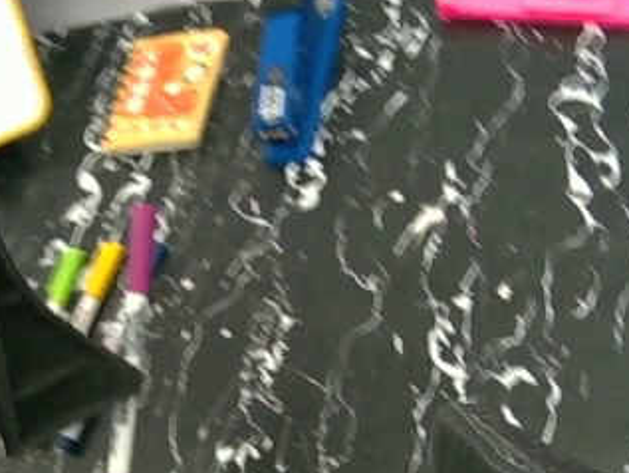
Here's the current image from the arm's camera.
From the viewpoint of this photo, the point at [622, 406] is 35 cm away.
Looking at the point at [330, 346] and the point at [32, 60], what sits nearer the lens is the point at [330, 346].
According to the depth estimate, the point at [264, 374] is 42 cm from the camera.
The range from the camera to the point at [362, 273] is 44 cm.
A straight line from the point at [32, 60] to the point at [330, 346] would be 34 cm long.
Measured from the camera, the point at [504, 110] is 47 cm away.
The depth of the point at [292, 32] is 50 cm.
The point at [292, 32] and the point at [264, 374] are 22 cm apart.
